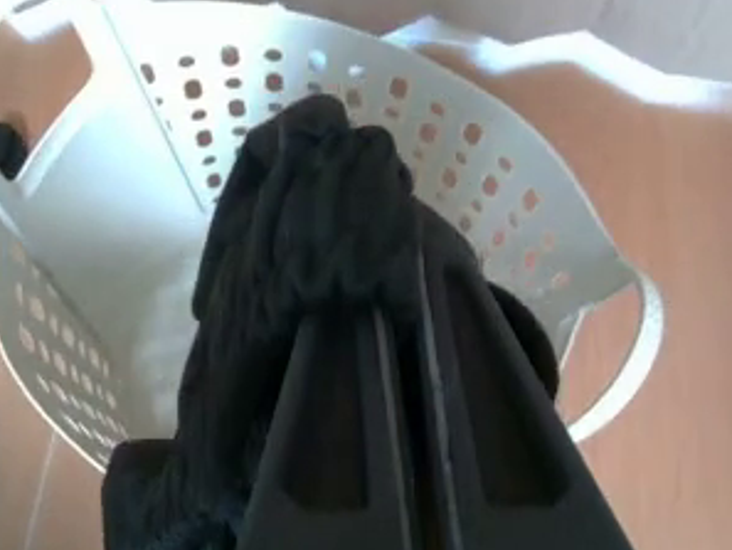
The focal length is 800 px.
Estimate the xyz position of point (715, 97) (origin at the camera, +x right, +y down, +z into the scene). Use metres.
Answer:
(0.444, -0.224, 1.028)

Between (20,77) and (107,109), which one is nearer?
(107,109)

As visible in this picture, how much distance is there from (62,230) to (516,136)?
0.361 m

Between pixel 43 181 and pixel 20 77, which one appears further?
pixel 20 77

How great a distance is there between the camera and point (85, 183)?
640 millimetres

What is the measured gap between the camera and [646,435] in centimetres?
84.9

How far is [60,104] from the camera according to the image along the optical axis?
934mm

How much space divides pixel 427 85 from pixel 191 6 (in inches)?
7.44

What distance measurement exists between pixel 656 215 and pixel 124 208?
61.7cm

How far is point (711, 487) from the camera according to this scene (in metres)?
0.833

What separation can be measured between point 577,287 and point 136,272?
42.6cm

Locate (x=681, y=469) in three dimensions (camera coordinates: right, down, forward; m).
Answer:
(0.329, 0.203, 0.837)

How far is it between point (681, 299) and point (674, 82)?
0.288 meters

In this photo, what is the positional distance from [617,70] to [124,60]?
0.669m

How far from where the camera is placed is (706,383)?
88.0cm

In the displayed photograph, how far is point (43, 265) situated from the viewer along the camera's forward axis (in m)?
0.605

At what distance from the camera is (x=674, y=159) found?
3.278 feet

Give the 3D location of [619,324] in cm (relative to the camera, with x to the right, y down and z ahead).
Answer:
(28.0, 5.5, 88.7)

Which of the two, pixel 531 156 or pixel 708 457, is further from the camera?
pixel 708 457

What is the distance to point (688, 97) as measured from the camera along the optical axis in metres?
1.031

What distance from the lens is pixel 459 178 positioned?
677 millimetres
